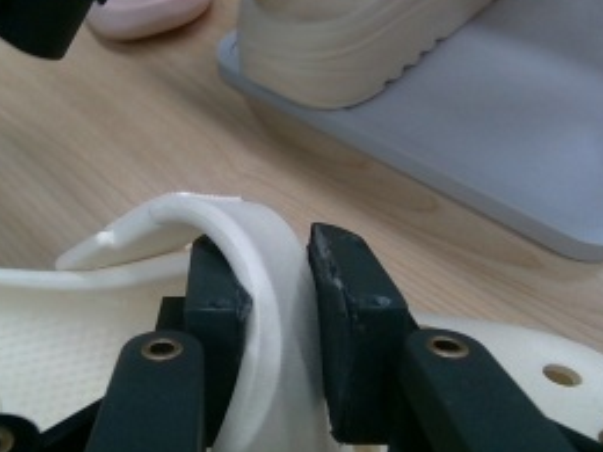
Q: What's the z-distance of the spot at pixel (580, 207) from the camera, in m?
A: 0.237 m
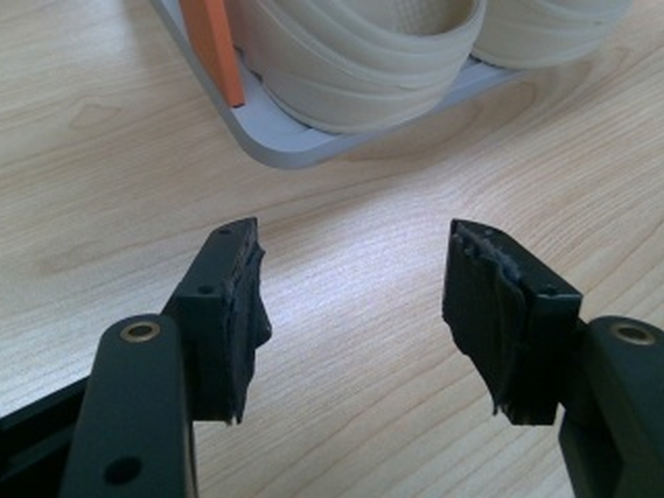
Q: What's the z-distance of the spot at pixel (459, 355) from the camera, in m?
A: 0.179 m
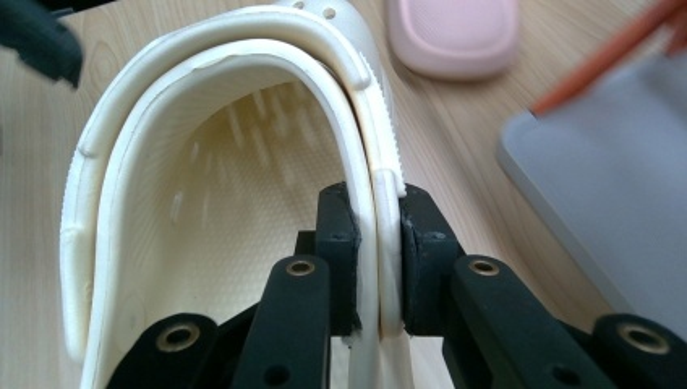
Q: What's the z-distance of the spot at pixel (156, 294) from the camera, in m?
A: 0.125 m
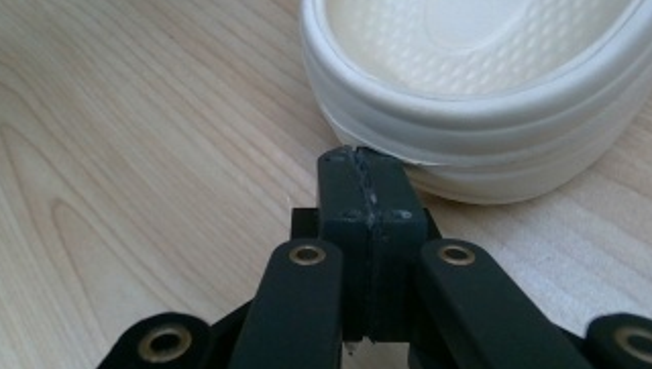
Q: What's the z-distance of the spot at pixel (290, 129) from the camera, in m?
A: 0.145 m
